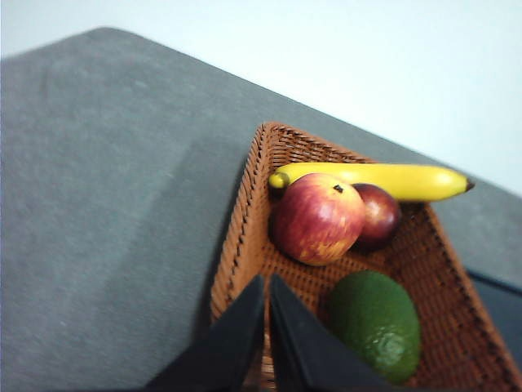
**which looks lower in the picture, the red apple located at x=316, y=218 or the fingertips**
The fingertips

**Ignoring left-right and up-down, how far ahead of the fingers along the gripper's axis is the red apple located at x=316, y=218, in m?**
0.148 m

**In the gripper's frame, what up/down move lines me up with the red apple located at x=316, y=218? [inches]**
Down 1.6 in

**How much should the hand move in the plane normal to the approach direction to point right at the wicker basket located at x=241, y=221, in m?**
Left 0.017 m / down 0.028 m

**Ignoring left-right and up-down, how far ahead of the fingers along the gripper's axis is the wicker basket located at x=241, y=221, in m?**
0.114 m

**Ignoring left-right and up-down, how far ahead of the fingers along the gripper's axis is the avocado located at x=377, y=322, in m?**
0.075 m

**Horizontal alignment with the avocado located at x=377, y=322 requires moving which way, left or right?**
Right

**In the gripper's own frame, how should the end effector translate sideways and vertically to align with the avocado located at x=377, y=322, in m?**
Right 0.064 m / down 0.077 m

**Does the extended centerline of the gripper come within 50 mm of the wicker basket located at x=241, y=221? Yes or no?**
Yes

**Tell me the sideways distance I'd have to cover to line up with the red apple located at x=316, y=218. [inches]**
Right 1.4 in

